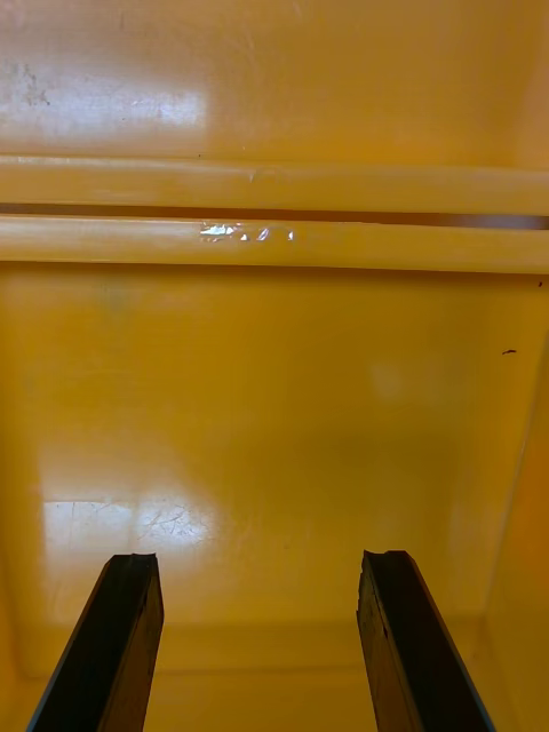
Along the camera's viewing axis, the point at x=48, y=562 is 26.0 cm out.
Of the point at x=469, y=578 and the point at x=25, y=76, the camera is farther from the point at x=469, y=578.
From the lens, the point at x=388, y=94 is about 19.7 cm away.
